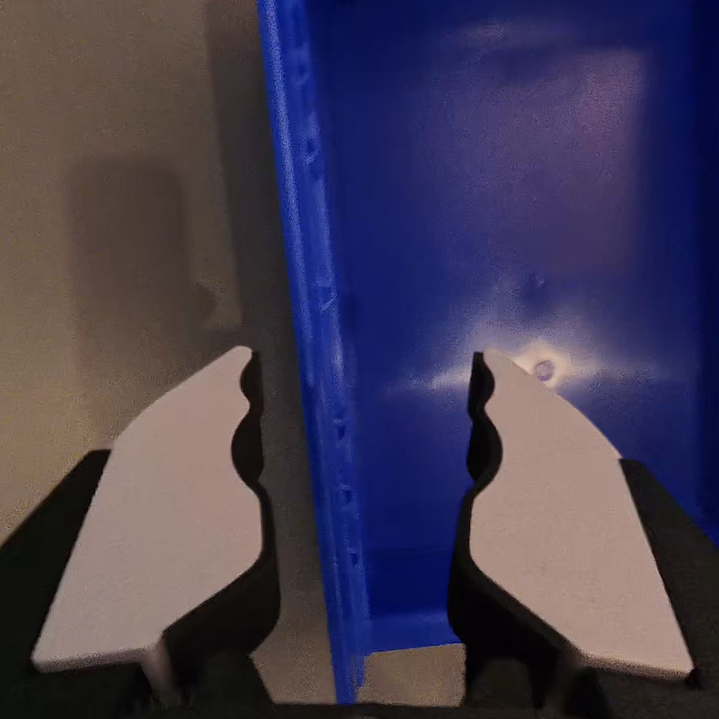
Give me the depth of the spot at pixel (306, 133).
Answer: 17.3 centimetres, roughly.
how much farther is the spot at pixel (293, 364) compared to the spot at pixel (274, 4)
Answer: My estimate is 10.7 centimetres.
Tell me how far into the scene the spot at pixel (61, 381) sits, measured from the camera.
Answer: It's roughly 25.2 centimetres from the lens.
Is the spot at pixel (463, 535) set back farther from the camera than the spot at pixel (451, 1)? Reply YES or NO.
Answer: NO
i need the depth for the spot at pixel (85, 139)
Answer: Roughly 24.3 centimetres.
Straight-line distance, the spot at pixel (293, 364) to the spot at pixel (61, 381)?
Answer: Roughly 11.1 centimetres.
